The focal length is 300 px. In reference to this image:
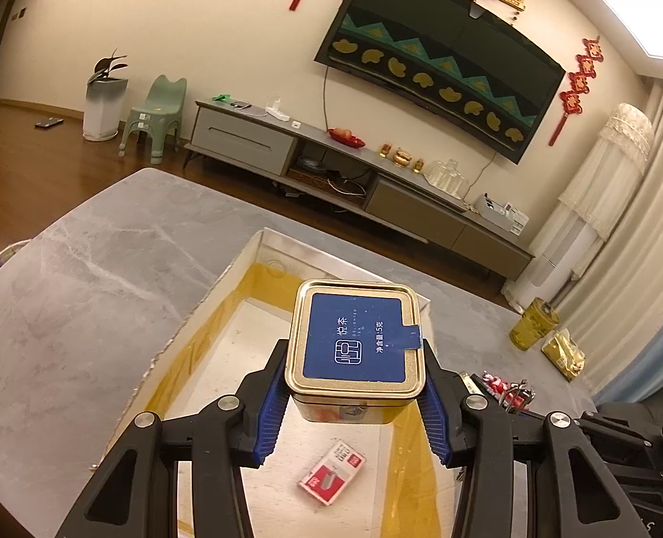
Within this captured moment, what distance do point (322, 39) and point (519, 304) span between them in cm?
217.6

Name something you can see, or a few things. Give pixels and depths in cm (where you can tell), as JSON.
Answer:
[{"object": "small red-and-white pack", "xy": [331, 472], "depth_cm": 23.8}, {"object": "gold packet", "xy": [563, 352], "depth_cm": 56.0}, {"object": "white box", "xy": [237, 271]}, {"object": "gold tea tin", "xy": [355, 347], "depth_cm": 9.9}, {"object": "yellow jar", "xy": [534, 323], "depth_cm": 54.1}]

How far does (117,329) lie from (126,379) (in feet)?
0.231

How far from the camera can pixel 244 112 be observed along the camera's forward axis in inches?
55.42

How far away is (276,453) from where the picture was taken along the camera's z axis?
25.0 cm

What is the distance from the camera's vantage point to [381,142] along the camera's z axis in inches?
67.40

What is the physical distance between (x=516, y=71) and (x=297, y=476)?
80.78 inches

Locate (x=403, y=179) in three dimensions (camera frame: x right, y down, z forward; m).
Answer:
(0.383, -0.484, 1.504)

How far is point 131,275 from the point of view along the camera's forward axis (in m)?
0.347

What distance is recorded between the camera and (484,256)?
5.456 feet

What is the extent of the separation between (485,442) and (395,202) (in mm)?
1577

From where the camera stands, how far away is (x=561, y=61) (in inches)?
44.72

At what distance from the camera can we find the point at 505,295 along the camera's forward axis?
1.843m

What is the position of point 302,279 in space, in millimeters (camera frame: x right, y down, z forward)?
(-36, 13, 360)

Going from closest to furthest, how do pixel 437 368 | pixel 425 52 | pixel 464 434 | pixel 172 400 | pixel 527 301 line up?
pixel 464 434 → pixel 437 368 → pixel 172 400 → pixel 425 52 → pixel 527 301

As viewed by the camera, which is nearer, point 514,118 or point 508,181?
point 514,118

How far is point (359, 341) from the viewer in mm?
100

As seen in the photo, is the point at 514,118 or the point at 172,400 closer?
the point at 172,400
